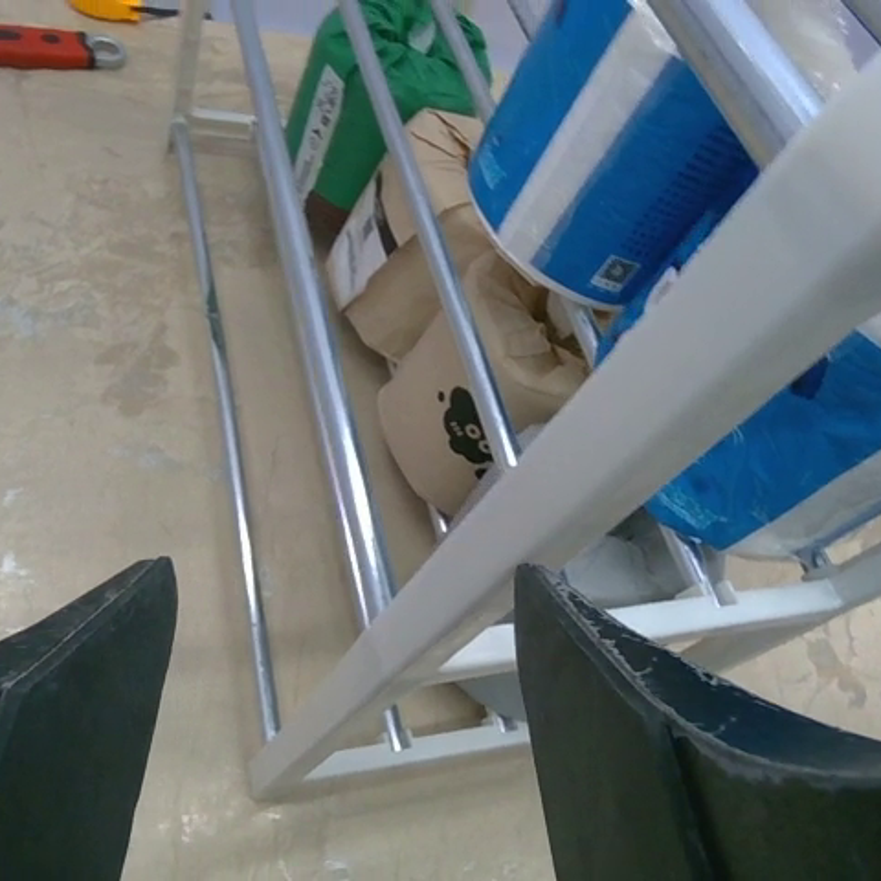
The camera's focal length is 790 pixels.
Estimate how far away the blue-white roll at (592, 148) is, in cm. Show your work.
Physical size ≈ 8.8 cm
Opposite edges: (514, 75), (683, 233)
Apparent size = √((683 - 514)² + (233 - 75)²) = 231 px
Depth = focal length × physical size / apparent size = 790 × 8.8 / 231 = 30.1 cm
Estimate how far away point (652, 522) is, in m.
0.288
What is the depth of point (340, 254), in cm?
50.5
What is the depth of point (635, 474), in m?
0.123
